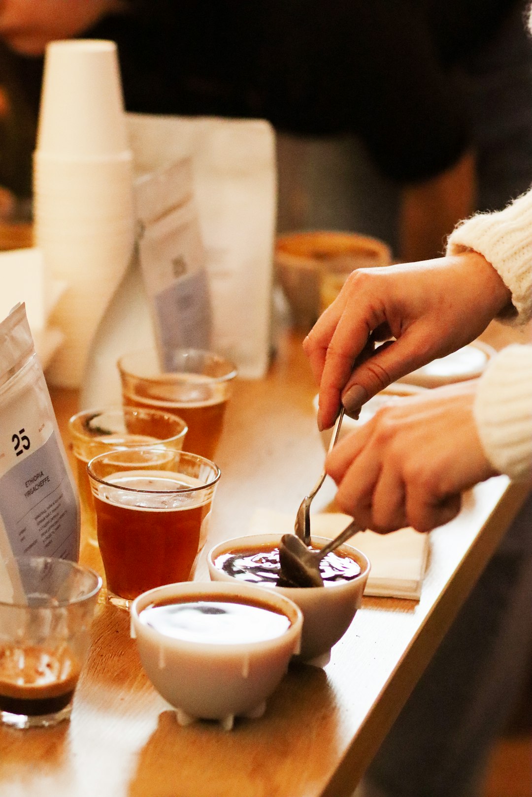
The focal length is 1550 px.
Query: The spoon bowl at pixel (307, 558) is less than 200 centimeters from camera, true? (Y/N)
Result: Y.
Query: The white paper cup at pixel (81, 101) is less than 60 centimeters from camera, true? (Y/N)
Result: N.
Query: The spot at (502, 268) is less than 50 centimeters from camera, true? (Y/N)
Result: N.
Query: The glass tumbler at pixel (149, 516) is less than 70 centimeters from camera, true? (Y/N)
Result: N.
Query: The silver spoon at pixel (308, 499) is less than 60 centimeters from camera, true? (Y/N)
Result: N.
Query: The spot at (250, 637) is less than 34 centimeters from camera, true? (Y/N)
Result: N.
